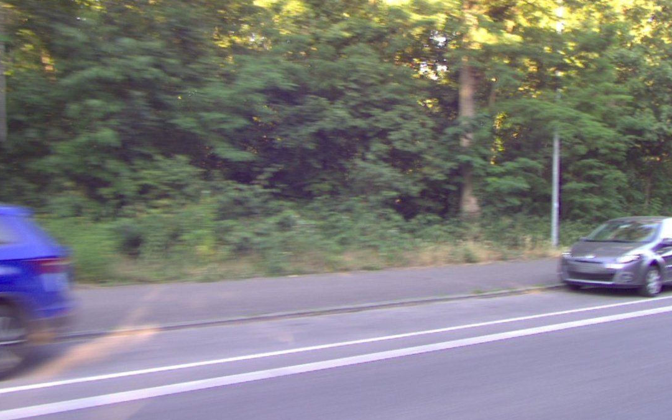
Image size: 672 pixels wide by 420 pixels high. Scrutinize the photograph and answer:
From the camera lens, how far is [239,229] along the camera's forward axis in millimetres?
13243

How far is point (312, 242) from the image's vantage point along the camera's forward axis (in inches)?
567

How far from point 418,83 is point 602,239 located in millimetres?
10468

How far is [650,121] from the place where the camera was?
78.5ft

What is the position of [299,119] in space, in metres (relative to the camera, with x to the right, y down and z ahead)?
(-1.09, -2.53, 17.82)

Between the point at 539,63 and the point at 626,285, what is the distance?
1083 centimetres

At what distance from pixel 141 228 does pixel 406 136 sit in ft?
28.1

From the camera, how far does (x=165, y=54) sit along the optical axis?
13.5 meters

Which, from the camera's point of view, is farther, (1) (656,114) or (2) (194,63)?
(1) (656,114)

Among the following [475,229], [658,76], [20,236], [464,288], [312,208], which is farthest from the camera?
[658,76]

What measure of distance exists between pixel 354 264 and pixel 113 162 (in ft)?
19.6

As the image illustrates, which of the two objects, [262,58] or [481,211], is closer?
[262,58]

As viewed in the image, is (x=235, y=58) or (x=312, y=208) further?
(x=312, y=208)

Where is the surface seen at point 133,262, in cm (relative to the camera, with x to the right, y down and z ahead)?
(-396, 98, 1167)

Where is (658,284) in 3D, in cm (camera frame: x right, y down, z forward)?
(639, 141, 1287)

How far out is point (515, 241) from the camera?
65.4ft

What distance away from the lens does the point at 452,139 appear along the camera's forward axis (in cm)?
1874

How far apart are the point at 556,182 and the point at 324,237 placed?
13453 mm

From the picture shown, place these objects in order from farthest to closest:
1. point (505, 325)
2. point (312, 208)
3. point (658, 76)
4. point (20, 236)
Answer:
point (658, 76) > point (312, 208) > point (505, 325) > point (20, 236)

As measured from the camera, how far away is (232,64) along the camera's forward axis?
16062mm

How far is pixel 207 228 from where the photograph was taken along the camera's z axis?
512 inches

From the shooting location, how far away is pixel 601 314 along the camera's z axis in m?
9.10

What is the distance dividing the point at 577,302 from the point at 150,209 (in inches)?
374
